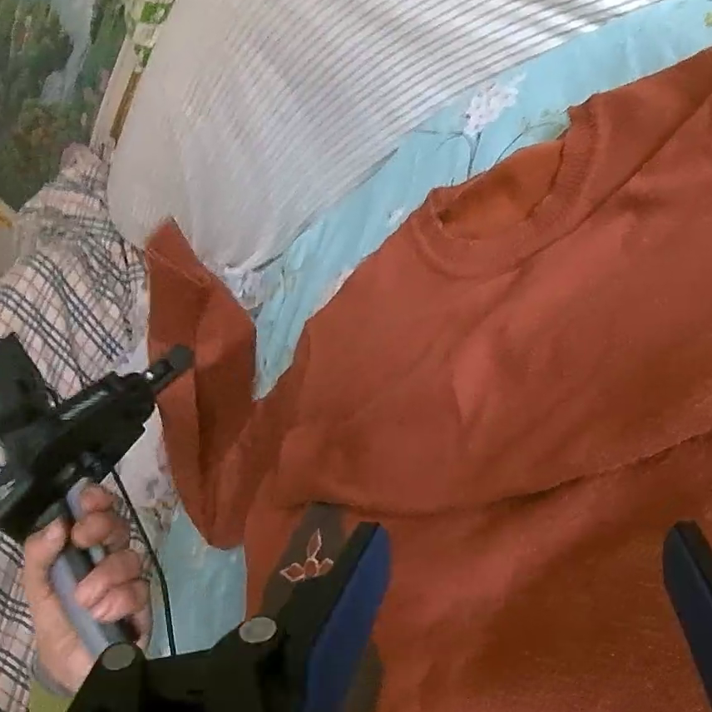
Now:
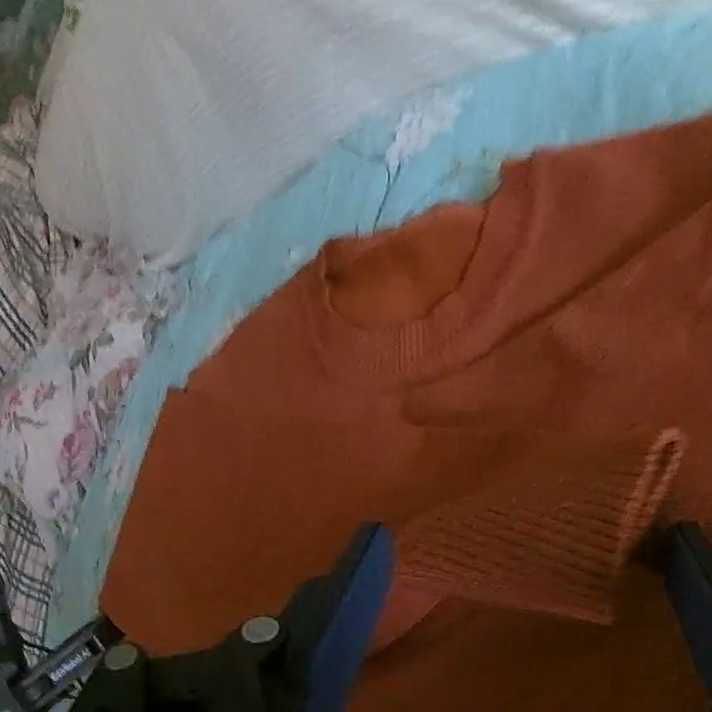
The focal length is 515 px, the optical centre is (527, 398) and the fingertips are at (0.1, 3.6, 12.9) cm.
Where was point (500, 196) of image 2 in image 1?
[572, 129]
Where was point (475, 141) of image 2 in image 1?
[537, 107]
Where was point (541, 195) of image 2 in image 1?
[602, 122]
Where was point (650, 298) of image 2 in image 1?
[683, 157]
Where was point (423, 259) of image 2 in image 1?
[520, 180]
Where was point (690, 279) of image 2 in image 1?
[705, 140]
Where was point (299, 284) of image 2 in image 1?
[409, 226]
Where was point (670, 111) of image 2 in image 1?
[677, 58]
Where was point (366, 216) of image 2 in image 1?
[458, 171]
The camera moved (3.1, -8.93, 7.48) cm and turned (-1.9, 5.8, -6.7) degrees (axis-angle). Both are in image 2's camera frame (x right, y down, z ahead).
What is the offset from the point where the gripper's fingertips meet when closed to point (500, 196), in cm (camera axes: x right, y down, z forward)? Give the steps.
Match in image 1: (572, 129)
Lens distortion: too large to triangulate
Depth by eye ~ 22.1 cm
Right of the camera ~ -1.2 cm
Down from the camera ~ -9.2 cm
From the fingertips = (right, down, depth) - fingertips = (-1.2, -9.2, 22.1) - (0.1, 3.6, 12.9) = (-1.3, -12.8, 9.2) cm
Is that point where the fingertips would close? no
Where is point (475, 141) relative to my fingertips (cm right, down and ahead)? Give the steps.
Match in image 1: (537, 107)
Lens distortion: too large to triangulate
Depth by eye ~ 28.3 cm
Right of the camera ~ -3.1 cm
Down from the camera ~ -15.5 cm
From the fingertips = (right, down, depth) - fingertips = (-3.1, -15.5, 28.3) - (0.1, 3.6, 12.9) = (-3.2, -19.1, 15.4) cm
Is that point where the fingertips would close? no
